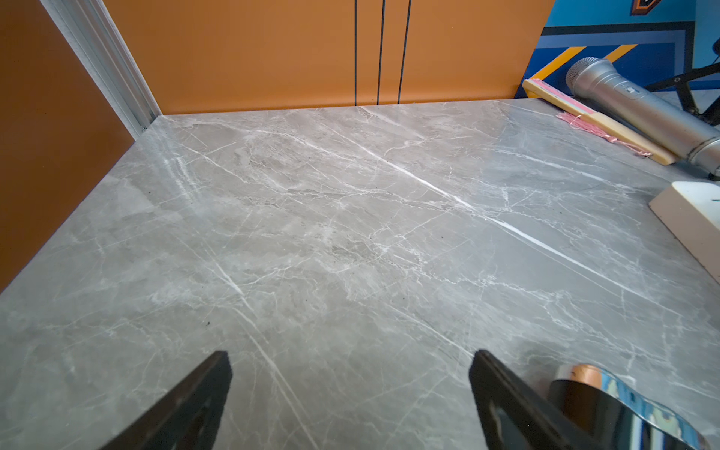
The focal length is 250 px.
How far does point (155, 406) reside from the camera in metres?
0.07

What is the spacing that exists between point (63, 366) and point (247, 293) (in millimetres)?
114

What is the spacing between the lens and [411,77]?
0.40 metres

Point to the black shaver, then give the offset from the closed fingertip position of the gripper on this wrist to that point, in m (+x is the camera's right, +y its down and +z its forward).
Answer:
[608,405], offset (0.117, 0.028, 0.019)

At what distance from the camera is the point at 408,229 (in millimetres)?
226

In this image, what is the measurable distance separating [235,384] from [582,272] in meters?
0.26

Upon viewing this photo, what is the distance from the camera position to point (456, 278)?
7.65 inches

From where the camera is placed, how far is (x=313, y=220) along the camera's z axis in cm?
23.5

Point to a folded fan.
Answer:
(600, 121)

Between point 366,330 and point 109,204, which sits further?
point 109,204

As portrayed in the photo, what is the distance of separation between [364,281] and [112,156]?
0.36m

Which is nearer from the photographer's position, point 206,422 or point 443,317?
point 206,422

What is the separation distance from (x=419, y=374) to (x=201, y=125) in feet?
1.26

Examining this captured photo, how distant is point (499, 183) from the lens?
0.868ft

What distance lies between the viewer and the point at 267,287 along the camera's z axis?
0.629 ft

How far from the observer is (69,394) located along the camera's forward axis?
5.86 inches

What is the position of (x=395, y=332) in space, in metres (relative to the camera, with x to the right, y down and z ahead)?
(0.029, 0.070, 0.169)

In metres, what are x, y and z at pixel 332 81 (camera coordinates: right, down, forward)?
(-0.030, -0.207, 0.400)

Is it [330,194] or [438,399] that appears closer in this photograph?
[438,399]
